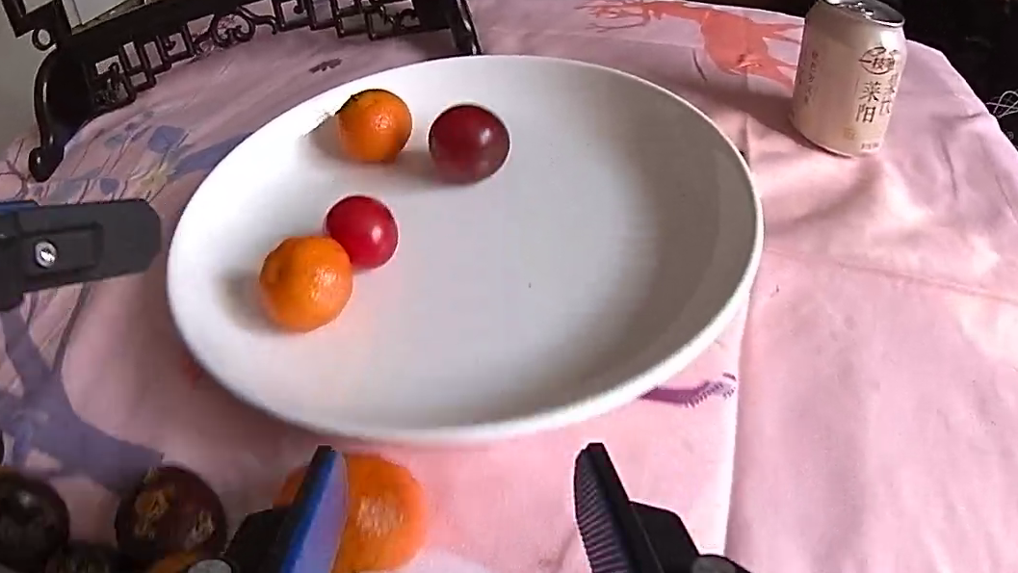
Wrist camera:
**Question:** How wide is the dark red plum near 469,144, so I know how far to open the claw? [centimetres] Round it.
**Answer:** About 4 cm across.

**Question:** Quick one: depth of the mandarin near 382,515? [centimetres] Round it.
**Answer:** I'd say 15 cm.

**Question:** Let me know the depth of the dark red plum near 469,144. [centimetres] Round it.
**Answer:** Estimated at 27 cm.

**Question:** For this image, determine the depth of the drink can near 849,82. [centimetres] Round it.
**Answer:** That's 26 cm.

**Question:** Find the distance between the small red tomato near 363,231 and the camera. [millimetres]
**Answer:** 235 mm or so.

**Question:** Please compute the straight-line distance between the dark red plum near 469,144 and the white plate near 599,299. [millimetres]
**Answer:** Approximately 95 mm.

